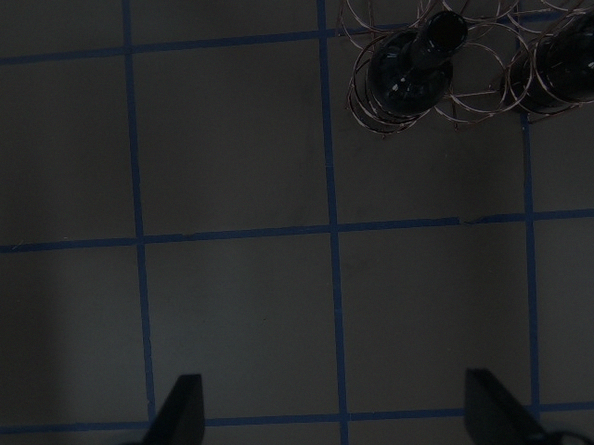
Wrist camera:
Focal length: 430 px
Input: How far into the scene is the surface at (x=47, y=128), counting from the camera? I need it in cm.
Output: 54.2
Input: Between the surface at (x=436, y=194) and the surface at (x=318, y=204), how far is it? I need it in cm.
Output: 14.5
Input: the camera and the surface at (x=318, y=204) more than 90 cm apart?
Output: no
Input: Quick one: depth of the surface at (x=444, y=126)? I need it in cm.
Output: 52.2
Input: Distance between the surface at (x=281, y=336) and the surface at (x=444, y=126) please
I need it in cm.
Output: 32.9
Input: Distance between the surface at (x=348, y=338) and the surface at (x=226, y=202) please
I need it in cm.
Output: 22.9
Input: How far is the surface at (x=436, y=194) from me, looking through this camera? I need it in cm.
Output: 52.6
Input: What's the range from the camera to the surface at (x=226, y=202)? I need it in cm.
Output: 53.7
